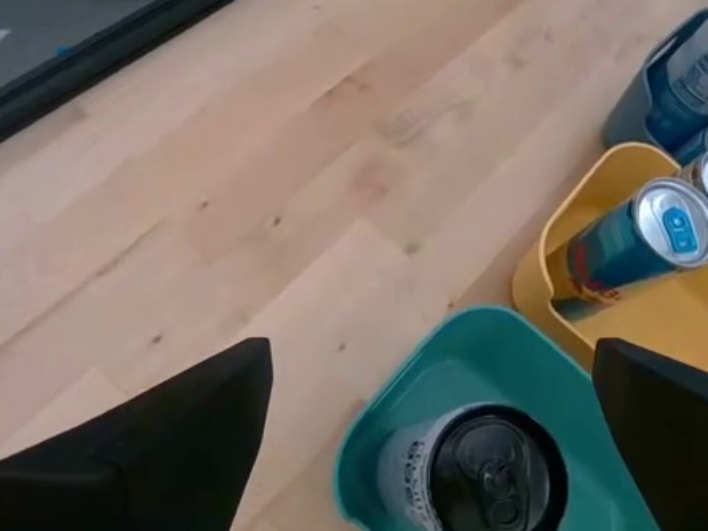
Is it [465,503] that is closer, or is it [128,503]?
[128,503]

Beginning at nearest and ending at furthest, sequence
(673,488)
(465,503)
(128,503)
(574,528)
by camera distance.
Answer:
(128,503), (673,488), (465,503), (574,528)

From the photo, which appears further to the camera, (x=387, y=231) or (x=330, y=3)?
(x=330, y=3)

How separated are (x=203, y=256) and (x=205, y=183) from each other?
5.5 cm

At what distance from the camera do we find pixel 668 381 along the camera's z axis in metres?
0.082

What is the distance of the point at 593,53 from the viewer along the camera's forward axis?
474 mm

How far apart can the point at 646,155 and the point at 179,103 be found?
340 mm

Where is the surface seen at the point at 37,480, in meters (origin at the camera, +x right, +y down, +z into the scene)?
(-0.029, 0.020, 0.049)

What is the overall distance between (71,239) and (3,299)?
0.053 m

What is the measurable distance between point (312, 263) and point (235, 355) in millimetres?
271

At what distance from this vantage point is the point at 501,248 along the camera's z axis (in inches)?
15.41

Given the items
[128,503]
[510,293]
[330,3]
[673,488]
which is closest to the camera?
[128,503]

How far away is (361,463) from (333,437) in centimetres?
3.7

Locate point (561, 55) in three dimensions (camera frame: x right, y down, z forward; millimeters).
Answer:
(193, -195, 467)

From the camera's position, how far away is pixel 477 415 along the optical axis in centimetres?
18.9

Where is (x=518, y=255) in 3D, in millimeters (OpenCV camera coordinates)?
(127, -8, 391)

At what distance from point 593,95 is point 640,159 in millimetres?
133

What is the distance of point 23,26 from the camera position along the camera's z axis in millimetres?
1447

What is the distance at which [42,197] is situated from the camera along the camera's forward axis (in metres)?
0.358

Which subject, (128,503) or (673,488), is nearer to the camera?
(128,503)

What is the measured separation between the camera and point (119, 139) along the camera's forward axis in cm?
37.8

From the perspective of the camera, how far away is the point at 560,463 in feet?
0.610

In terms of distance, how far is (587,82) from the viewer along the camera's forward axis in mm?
460
